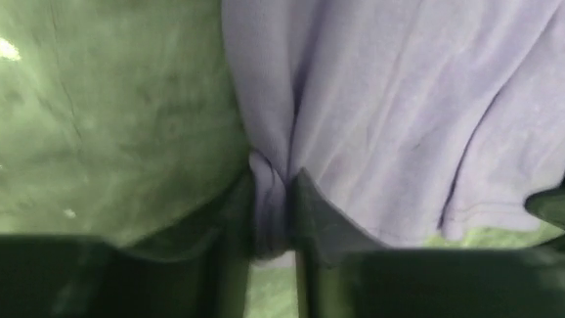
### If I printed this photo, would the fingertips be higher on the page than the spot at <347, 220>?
yes

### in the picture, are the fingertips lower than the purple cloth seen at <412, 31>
yes

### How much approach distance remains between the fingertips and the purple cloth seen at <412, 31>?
2.0 in

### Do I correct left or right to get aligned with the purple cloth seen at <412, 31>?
right

